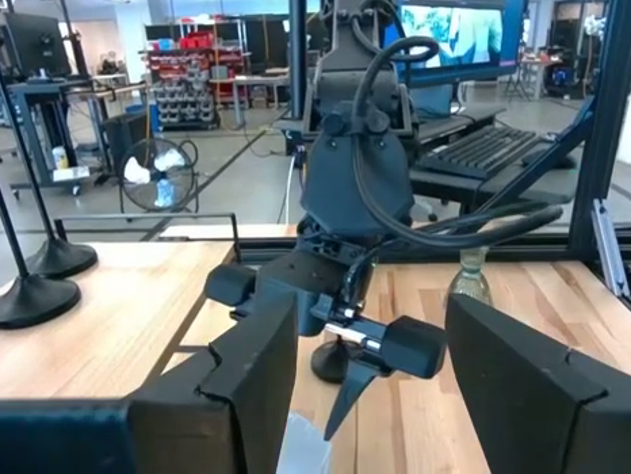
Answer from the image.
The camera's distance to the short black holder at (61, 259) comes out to 41.6 centimeters.
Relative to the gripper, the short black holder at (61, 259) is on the left.
